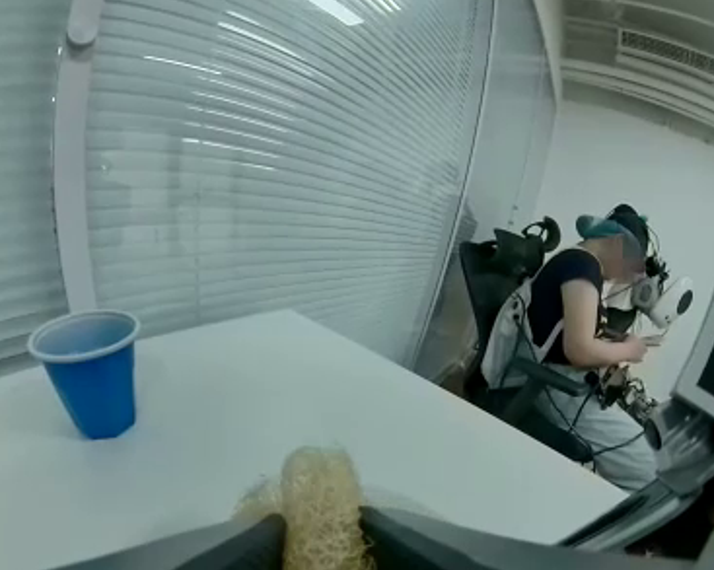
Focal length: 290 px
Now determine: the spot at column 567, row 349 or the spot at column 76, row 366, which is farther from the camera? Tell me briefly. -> the spot at column 567, row 349
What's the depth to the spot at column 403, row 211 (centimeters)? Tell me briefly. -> 80.5 centimetres from the camera.
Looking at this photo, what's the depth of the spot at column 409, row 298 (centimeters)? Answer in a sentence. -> Its depth is about 101.8 centimetres.
